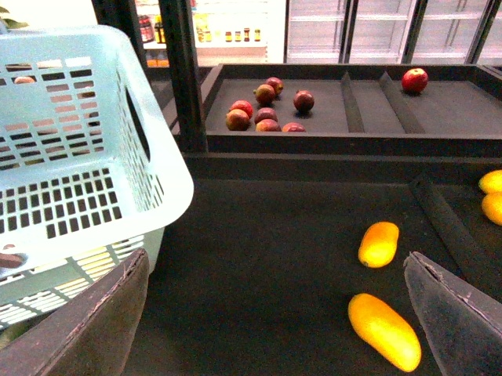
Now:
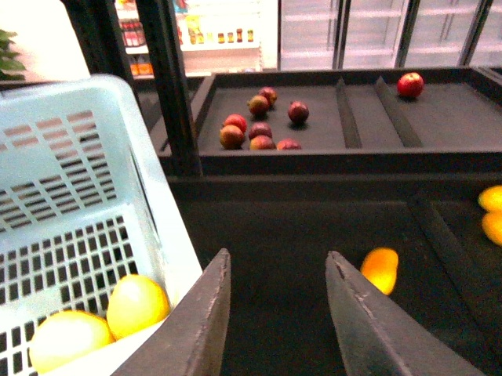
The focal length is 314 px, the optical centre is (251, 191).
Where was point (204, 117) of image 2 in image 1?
[211, 103]
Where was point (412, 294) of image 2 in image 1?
hidden
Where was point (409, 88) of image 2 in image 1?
[414, 82]
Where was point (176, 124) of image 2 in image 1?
[185, 100]
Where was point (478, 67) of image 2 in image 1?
[482, 65]
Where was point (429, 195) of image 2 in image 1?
[431, 178]
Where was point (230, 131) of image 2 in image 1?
[236, 114]
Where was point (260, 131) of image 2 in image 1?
[265, 116]
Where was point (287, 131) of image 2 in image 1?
[292, 119]
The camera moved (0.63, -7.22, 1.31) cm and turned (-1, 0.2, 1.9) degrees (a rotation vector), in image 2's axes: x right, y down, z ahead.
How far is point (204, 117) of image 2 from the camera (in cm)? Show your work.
Same point in image 1: (211, 103)
Lens distortion: small
Without the rotation = (211, 103) rotated by (1, -0.2, -1.9) degrees = (207, 98)
Parallax in y = 98 - 117 = -19 px
Pixels from centre = 98 - 191 = -93 px
Depth = (focal length · move down - pixels from centre · move ahead) / parallax = (314 · (-7.22) - (-93) · 1.31) / (-19) = (-2267.08 - (-121.83)) / (-19) = -2145.25 / (-19) = 112.9 cm
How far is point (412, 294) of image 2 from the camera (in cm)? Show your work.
Same point in image 1: hidden, so can't triangulate
Depth by eye ≈ 57.1 cm
